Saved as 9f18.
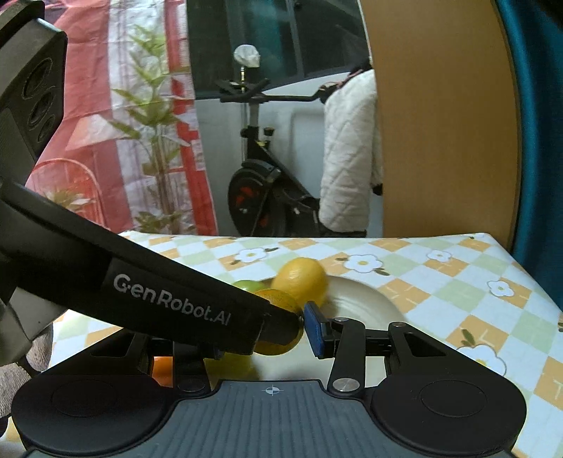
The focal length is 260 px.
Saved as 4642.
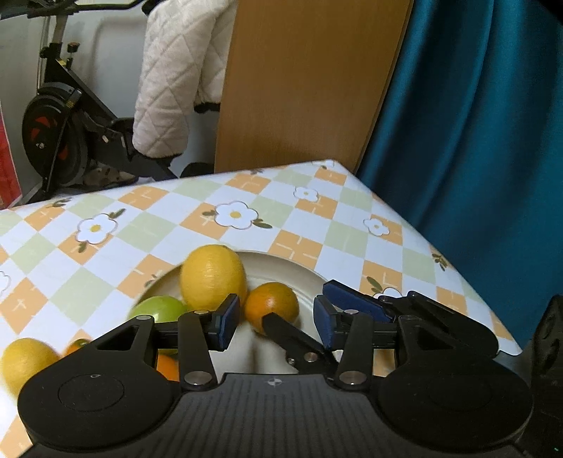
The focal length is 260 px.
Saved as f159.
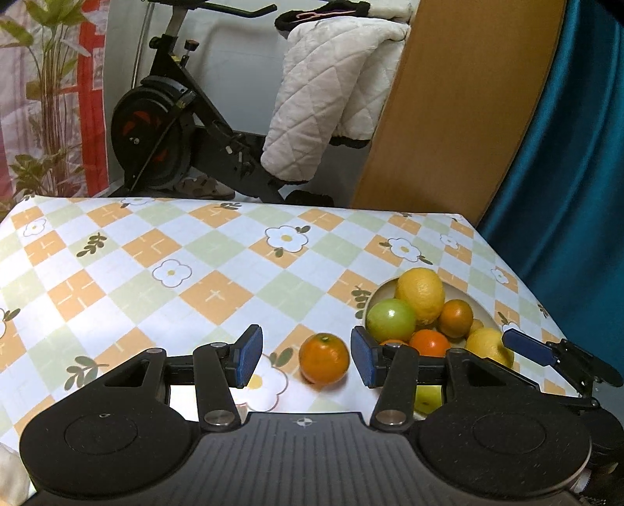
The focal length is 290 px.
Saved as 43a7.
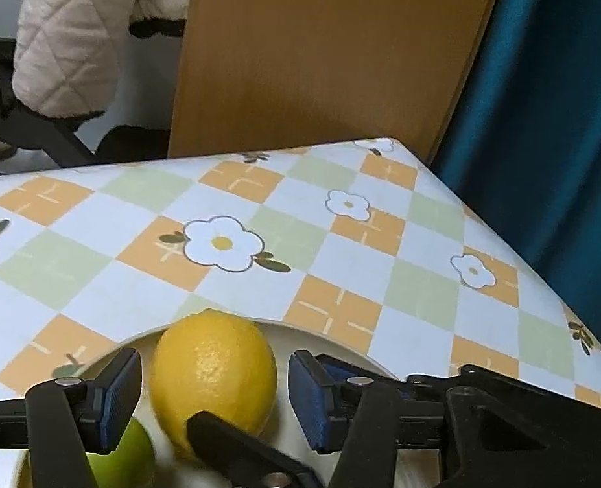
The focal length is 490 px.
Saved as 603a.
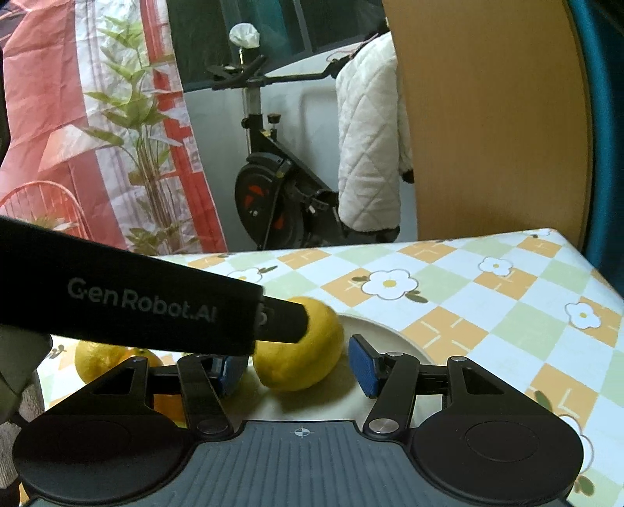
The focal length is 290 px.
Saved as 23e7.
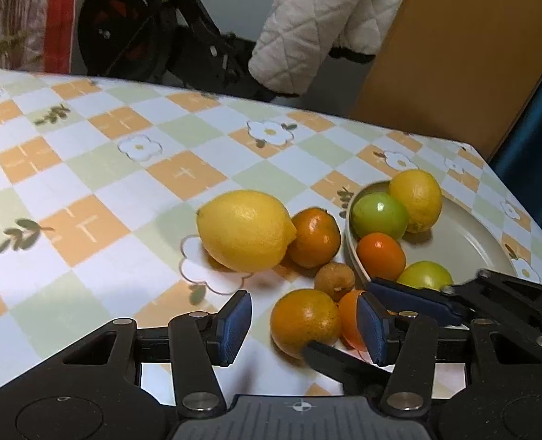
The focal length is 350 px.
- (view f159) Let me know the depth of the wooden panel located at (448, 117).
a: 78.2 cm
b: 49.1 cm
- b
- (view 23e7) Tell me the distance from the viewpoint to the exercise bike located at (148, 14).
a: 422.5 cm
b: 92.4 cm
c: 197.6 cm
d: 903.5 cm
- b
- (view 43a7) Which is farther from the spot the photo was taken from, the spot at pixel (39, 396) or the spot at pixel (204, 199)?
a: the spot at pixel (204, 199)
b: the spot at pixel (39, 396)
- a
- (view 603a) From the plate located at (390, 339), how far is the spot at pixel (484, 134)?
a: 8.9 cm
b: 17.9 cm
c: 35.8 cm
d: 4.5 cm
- c
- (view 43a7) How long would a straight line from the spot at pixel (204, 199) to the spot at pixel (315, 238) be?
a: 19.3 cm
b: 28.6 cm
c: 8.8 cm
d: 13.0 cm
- c
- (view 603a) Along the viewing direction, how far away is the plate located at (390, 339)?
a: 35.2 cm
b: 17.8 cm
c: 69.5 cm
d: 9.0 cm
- b
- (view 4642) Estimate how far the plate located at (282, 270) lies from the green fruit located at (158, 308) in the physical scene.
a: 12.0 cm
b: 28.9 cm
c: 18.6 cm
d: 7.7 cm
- a
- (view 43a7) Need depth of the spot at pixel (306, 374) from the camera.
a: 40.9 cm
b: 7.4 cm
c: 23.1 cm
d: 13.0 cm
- d
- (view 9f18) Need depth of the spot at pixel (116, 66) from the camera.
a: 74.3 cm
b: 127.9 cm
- a
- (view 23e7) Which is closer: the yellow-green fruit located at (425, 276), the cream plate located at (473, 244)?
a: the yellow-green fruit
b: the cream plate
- a
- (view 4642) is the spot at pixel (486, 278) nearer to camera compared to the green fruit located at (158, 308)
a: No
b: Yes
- a
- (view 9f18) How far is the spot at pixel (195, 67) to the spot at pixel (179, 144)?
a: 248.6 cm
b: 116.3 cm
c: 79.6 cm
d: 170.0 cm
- c
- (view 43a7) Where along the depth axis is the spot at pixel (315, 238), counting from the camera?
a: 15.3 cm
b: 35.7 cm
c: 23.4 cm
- b
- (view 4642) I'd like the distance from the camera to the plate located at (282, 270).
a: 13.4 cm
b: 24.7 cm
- b
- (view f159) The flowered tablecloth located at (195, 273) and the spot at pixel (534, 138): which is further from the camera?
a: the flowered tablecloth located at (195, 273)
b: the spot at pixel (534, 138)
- b
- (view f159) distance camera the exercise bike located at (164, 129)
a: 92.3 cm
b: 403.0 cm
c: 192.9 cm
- a
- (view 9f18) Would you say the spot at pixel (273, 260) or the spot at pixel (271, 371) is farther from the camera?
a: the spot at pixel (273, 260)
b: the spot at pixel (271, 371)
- a
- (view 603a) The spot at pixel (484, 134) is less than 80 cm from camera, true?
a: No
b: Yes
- b
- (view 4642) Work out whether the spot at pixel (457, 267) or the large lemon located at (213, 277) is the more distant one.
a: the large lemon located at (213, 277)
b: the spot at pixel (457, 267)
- b
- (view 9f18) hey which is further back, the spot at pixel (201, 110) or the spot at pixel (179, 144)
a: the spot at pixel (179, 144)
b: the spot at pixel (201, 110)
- b
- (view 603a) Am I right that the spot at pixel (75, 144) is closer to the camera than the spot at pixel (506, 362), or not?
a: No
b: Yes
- a
